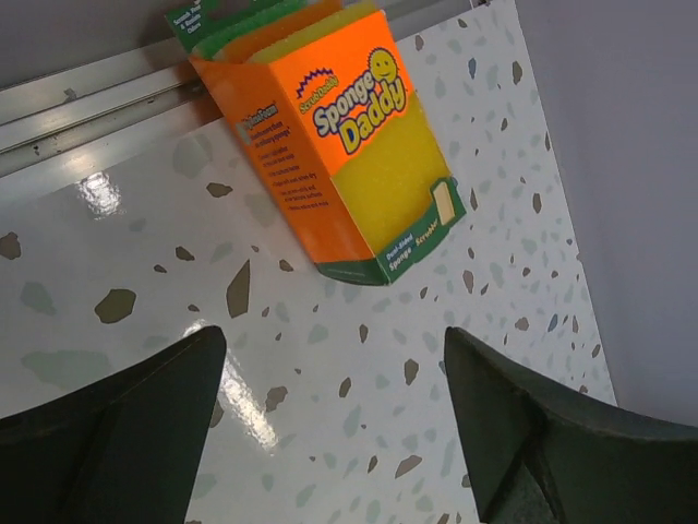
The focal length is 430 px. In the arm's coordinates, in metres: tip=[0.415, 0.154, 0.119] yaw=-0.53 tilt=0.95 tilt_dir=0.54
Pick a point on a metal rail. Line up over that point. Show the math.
Metal rail: at (64, 109)
Where the gripper would land: (231, 301)
Offset right in the picture ~ -0.076 m
Offset up in the picture ~ 0.091 m
Picture right, in the arm's axes = (cos(yaw), sin(yaw)) = (cos(-0.53), sin(-0.53)) = (0.863, -0.506)
Picture up, in the arm's axes = (-sin(yaw), cos(yaw)) = (0.506, 0.863)
Move = offset right * picture right + offset up * picture up = -0.076 * (0.863, -0.506) + 0.091 * (0.506, 0.863) = (-0.020, 0.117) m
New position = tip + move = (0.415, 0.154) + (-0.020, 0.117) = (0.395, 0.271) m
Length of the move = sqrt((-0.020)**2 + 0.117**2) = 0.119 m
Lined up already (within 0.02 m)? 0.119 >= 0.02, so no
